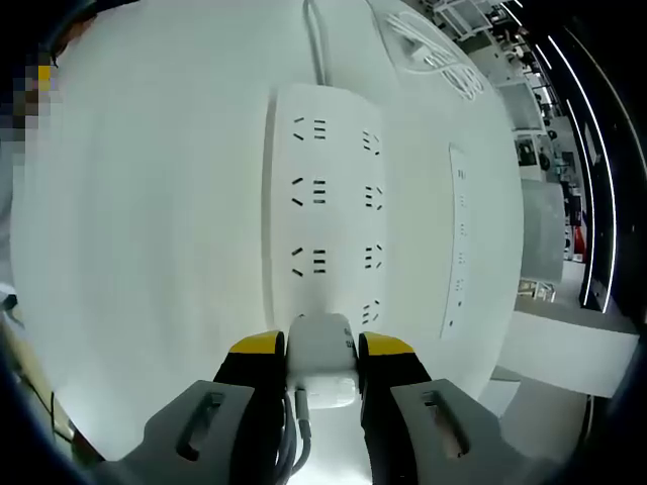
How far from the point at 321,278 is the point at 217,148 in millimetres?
120

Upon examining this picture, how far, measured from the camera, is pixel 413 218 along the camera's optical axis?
0.714 ft

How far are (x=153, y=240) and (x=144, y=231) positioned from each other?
0.010m

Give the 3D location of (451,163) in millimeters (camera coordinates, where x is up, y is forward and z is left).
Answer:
(112, 254, -186)

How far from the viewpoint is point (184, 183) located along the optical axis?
123 mm

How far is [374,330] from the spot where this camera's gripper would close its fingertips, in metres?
0.057

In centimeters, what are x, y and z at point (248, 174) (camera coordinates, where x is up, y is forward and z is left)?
(4.8, 14.3, 5.4)

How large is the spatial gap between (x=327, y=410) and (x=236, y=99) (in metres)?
0.322

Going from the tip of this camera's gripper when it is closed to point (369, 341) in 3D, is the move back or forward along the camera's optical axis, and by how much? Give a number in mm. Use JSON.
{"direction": "back", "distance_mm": 33}

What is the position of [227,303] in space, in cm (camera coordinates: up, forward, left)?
(-4.7, 14.2, 7.0)

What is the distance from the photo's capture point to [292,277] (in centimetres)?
13.7

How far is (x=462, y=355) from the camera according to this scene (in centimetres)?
33.7

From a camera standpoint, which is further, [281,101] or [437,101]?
[437,101]

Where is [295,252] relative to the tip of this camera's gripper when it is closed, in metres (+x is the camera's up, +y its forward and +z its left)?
(0.048, 0.008, 0.029)

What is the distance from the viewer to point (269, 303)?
0.156 meters

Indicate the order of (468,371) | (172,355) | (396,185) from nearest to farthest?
(172,355), (396,185), (468,371)

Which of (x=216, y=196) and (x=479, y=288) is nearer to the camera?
(x=216, y=196)

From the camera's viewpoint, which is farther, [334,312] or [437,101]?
[437,101]

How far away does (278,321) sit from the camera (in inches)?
5.84

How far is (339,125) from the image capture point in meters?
0.138

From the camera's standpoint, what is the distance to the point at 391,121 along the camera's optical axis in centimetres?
19.7

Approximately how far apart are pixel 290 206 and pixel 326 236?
30mm

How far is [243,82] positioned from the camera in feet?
0.430

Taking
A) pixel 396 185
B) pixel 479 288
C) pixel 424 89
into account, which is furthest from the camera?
pixel 479 288

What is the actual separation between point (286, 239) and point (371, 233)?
63mm

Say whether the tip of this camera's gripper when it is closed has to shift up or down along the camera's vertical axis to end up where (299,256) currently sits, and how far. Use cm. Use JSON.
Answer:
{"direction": "up", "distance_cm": 4.5}

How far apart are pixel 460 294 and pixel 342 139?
303mm
